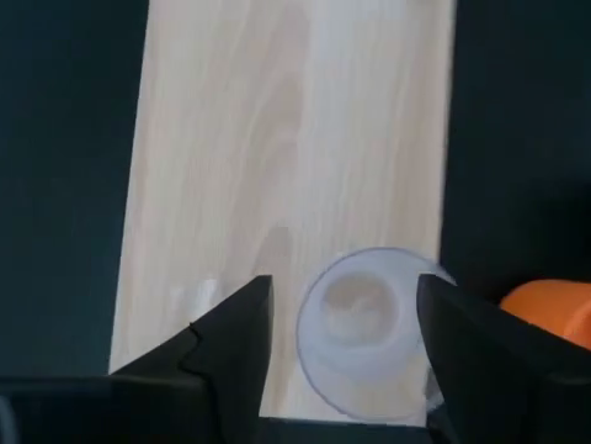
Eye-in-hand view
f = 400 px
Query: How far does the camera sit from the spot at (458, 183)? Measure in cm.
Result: about 29.4 cm
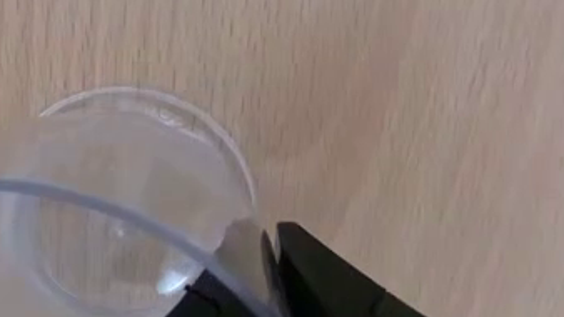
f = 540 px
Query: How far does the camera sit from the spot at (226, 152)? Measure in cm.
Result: about 13.5 cm
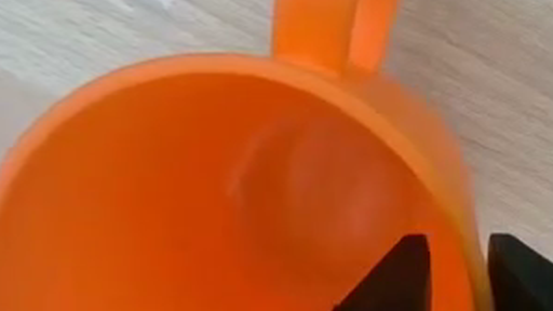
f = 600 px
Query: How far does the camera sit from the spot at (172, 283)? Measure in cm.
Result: about 14.5 cm
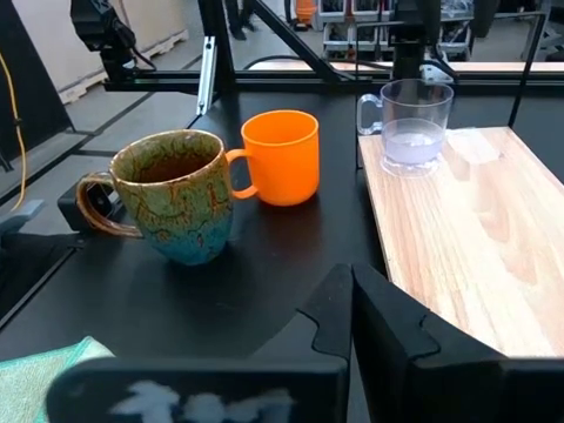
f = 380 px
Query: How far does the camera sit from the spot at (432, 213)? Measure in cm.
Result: about 35.5 cm
